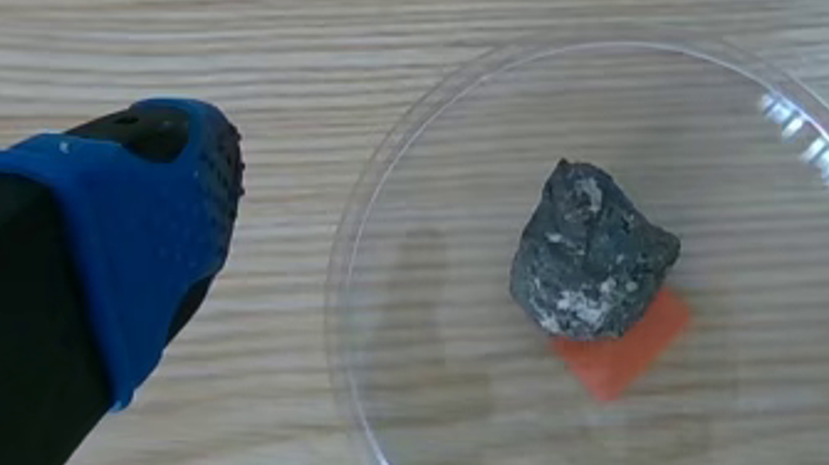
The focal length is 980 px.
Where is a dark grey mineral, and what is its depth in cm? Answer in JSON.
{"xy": [592, 260], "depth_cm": 15.6}
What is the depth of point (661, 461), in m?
0.157
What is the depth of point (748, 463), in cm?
15.6
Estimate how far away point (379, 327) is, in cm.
16.8
